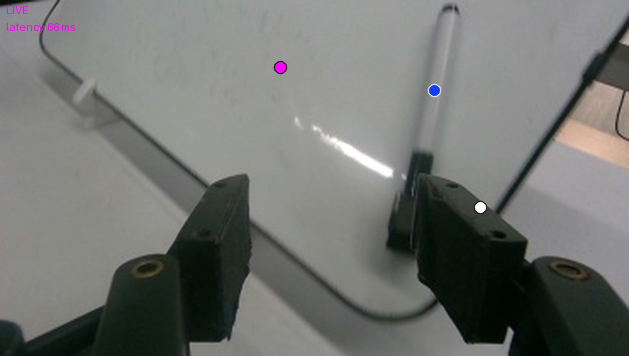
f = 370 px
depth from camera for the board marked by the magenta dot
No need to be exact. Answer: About 218 millimeters.
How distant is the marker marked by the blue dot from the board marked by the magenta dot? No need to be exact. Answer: About 90 millimeters.
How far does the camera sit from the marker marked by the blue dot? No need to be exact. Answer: About 181 millimeters.
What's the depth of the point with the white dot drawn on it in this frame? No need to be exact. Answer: About 84 millimeters.
